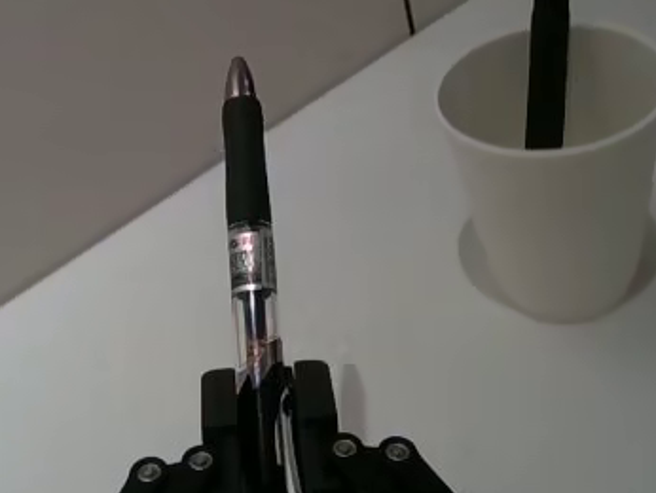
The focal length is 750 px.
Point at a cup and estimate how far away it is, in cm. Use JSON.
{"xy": [558, 213], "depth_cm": 28.5}
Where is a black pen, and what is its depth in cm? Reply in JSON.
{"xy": [262, 402], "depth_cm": 16.3}
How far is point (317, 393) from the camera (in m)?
0.161
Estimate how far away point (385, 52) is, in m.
0.557
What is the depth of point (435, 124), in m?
0.417
